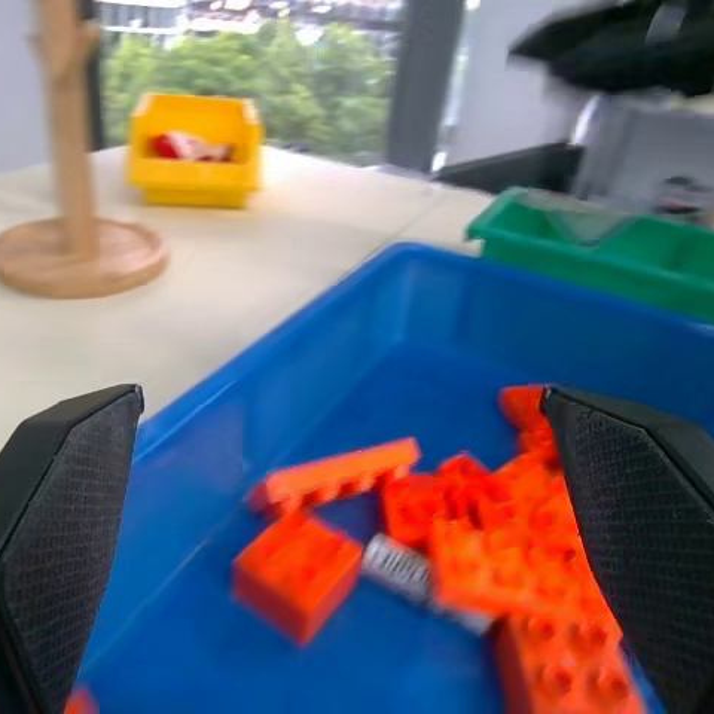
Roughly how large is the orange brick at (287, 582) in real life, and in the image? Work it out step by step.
True size ~ 3.6 cm
Opposite edges: (262, 615), (328, 529)
Size in pixels = sqrt((328 - 262)**2 + (615 - 529)**2) = 108 px
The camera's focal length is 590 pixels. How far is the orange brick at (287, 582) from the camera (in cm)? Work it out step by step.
Distance from the camera = focal length * true size / size in pixels = 590 * 3.6 / 108 = 19.7 cm
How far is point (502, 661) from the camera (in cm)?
18.5
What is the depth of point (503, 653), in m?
0.184
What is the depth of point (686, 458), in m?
0.069
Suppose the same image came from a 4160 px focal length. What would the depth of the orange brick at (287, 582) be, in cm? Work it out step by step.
Distance from the camera = focal length * true size / size in pixels = 4160 * 3.6 / 108 = 138.7 cm
